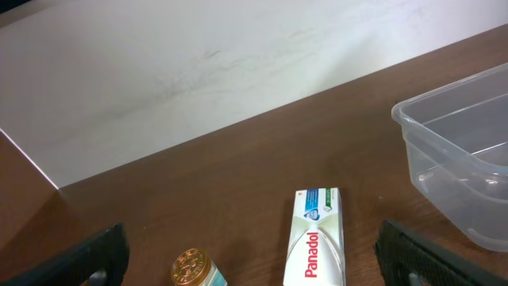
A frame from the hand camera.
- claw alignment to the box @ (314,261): 0.06m to the right, 0.13m down
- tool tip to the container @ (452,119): 0.29m
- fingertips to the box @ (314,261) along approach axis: 0.09m
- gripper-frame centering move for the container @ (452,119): 0.22m to the right, 0.03m down
